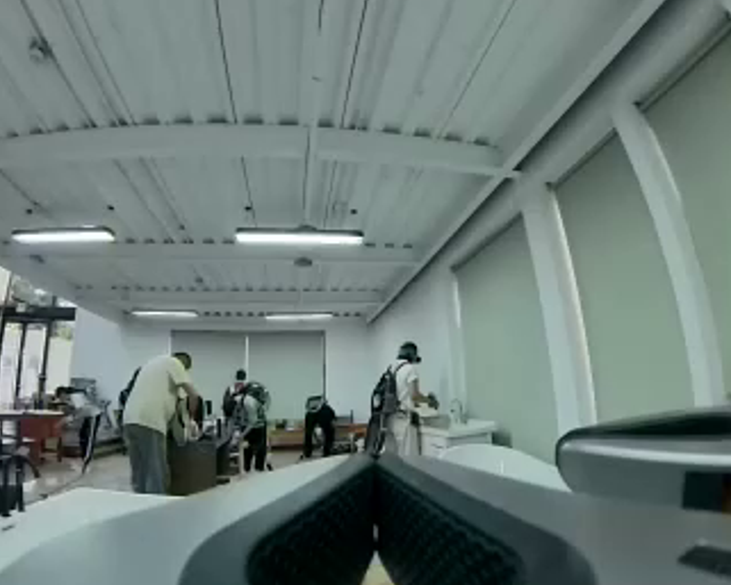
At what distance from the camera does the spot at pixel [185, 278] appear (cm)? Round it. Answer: 429 centimetres
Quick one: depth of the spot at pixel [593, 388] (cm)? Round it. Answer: 195 centimetres
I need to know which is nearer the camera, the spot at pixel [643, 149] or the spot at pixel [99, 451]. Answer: the spot at pixel [643, 149]
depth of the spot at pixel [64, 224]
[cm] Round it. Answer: 304 centimetres
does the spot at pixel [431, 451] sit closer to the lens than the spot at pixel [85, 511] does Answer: no
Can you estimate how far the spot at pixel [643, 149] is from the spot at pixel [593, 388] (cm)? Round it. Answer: 147 centimetres
